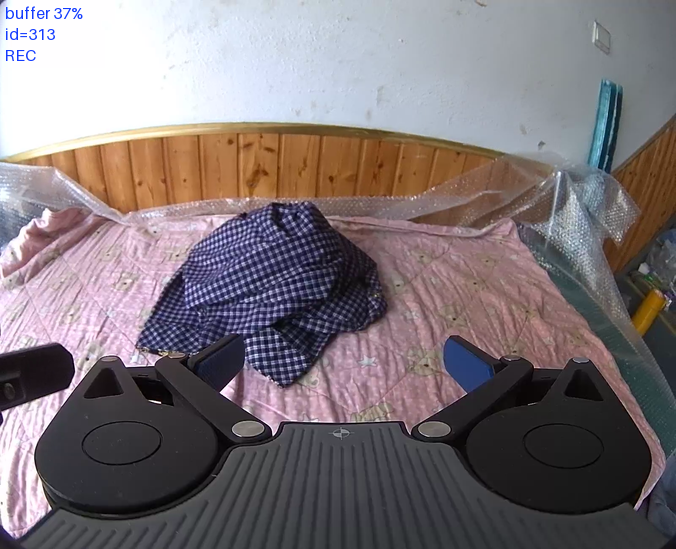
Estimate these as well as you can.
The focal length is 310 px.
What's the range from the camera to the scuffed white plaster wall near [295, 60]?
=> 49.9 centimeters
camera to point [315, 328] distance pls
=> 46.1 centimeters
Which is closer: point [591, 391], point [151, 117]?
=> Point [591, 391]
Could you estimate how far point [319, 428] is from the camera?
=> 6.2 centimeters
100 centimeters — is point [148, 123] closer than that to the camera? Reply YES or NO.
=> YES
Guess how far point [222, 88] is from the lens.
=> 51.5 centimeters
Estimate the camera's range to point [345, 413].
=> 38.3 centimeters
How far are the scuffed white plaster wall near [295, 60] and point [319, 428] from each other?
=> 65.9 centimeters
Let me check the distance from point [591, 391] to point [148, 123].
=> 79.3 centimeters
